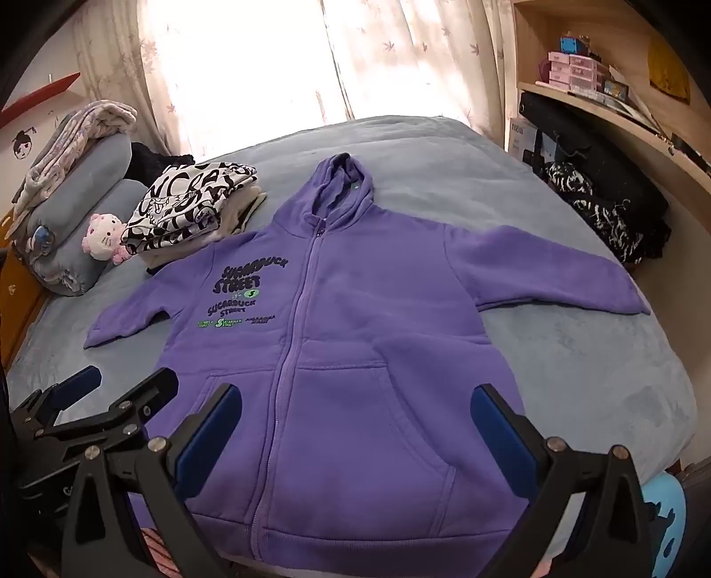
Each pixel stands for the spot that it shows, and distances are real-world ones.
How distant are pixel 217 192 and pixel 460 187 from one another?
0.55 metres

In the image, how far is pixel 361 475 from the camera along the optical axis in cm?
21.1

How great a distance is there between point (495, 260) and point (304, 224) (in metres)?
0.36

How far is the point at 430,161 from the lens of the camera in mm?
671

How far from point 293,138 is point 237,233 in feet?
2.58

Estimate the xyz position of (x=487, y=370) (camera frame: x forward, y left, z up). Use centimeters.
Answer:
(24.8, -13.3, -6.5)

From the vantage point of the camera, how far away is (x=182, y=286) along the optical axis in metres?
0.47

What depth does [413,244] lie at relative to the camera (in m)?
0.44

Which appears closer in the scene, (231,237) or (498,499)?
(498,499)

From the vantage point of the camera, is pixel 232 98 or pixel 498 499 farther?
pixel 232 98

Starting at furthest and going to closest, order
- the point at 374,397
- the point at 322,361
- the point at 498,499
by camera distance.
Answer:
1. the point at 322,361
2. the point at 374,397
3. the point at 498,499

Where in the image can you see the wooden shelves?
(626, 124)

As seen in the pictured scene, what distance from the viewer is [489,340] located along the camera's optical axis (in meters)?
0.30

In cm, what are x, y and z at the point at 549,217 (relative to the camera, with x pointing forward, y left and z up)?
(44.8, -40.9, 18.9)

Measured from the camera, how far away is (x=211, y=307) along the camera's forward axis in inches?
16.31

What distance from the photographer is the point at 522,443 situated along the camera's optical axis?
6.7 centimetres

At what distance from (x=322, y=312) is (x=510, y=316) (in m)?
0.26

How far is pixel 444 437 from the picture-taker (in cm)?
22.2
